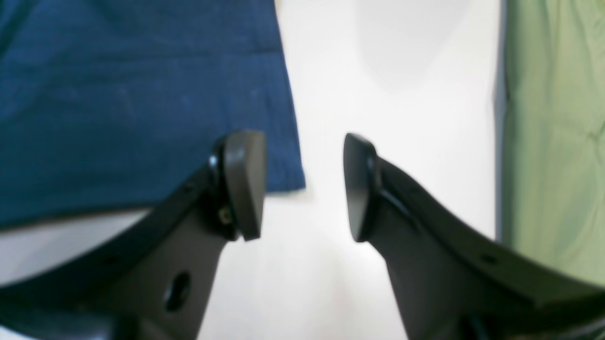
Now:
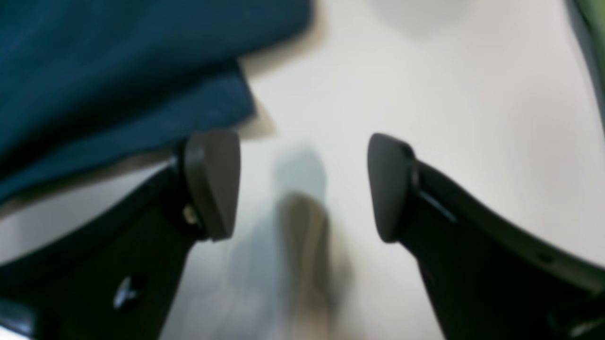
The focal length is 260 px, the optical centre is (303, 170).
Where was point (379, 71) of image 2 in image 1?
[356, 115]
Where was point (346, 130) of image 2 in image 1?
[326, 155]
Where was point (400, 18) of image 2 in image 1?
[375, 79]
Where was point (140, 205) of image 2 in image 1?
on the gripper
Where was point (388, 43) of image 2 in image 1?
[365, 96]
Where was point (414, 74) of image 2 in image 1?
[378, 123]
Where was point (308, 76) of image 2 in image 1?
[305, 109]
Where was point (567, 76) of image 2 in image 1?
[473, 142]
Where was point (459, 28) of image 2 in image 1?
[413, 95]
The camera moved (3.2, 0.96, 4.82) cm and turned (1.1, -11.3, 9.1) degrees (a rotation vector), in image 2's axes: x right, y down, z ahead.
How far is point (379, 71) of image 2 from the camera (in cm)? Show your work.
Same point in image 1: (356, 115)
Lens distortion: small
With the camera's turn undone = (356, 115) rotated by (-1.1, 11.3, -9.1) degrees = (402, 105)
Disparity in y = 105 − 71 = 34 px
Pixels from centre = 105 − 170 = -65 px
Depth = (focal length × move down − pixels from centre × move ahead) / disparity = (260 × 0.96 − (-65) × 4.82) / 34 = (249.6 − (-313.3)) / 34 = 562.9 / 34 = 16.6 cm
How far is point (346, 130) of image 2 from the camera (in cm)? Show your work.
Same point in image 1: (326, 155)
Lens distortion: small
With the camera's turn undone = (326, 155) rotated by (-1.1, 11.3, -9.1) degrees = (377, 152)
Disparity in x = 377 − 346 = 31 px
Pixels from centre = 377 − 303 = 74 px
Depth = (focal length × move right − pixels from centre × move ahead) / disparity = (260 × 3.2 − 74 × 4.82) / 31 = (832 − 356.68) / 31 = 475.32 / 31 = 15.3 cm
